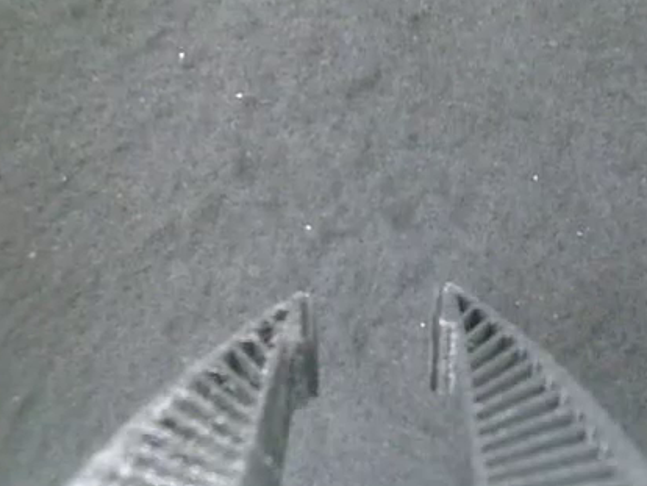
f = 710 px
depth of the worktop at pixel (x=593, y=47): 18.3 cm
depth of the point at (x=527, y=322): 16.6 cm
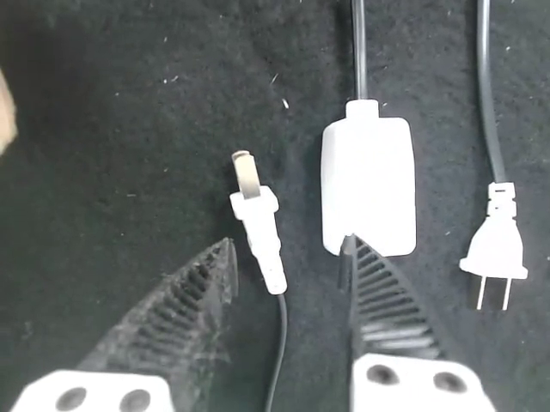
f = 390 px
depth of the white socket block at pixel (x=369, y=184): 13.6 cm
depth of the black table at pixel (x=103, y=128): 13.5 cm
